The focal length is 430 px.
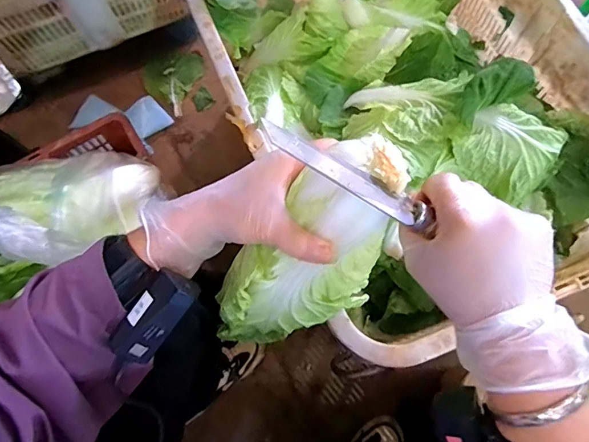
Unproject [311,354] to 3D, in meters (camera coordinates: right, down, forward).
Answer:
(0.031, 0.247, 0.801)

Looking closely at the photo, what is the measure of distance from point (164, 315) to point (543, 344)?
0.780 ft

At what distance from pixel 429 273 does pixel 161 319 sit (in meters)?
0.184

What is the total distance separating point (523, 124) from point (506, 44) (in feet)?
0.743

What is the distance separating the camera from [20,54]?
75.9cm

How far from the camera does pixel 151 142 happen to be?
3.057ft

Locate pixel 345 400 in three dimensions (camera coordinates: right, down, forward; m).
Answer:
(0.090, 0.320, 0.770)

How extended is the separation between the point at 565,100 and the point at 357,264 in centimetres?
50.7

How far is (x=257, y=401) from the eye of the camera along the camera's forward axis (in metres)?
0.789

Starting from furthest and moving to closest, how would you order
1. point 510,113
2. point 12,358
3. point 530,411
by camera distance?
point 510,113 > point 12,358 > point 530,411

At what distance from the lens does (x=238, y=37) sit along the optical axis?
749 mm

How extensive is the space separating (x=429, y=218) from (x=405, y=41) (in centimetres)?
51.5

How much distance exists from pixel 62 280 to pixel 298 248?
0.602ft

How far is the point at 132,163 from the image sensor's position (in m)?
0.622

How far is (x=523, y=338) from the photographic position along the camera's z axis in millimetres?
246

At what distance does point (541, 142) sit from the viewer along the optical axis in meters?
0.536

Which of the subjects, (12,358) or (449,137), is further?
(449,137)

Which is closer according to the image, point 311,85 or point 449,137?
point 449,137

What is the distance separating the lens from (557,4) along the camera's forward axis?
0.586 m

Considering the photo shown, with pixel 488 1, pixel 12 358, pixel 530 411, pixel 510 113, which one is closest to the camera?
pixel 530 411

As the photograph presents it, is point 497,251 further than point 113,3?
No

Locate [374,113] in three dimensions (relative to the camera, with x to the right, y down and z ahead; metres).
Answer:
(0.115, -0.155, 0.624)

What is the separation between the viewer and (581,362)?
244 millimetres
